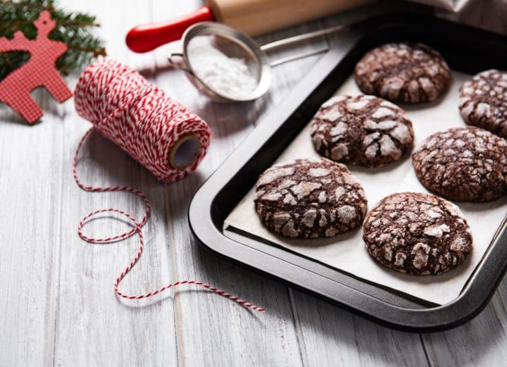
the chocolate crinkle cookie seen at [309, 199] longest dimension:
6.8 centimeters.
